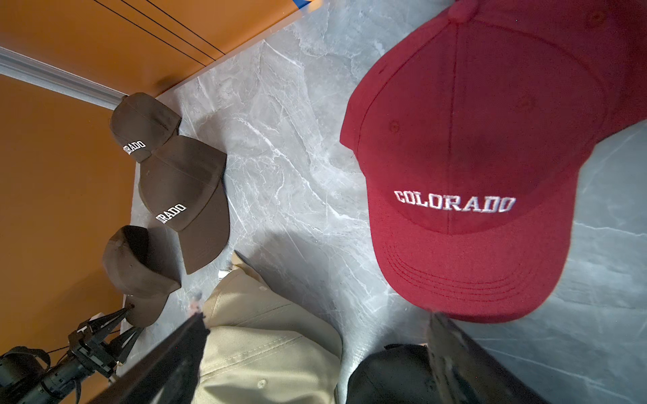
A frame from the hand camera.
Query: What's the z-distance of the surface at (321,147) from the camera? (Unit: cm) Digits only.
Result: 31.8
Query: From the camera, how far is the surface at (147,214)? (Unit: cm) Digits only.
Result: 60.0
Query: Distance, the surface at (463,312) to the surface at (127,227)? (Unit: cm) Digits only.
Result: 66.5
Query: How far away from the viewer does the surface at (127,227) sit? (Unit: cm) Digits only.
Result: 53.4
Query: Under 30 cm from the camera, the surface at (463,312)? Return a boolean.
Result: True
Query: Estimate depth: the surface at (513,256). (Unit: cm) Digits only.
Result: 18.1
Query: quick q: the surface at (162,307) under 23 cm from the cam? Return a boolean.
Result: False
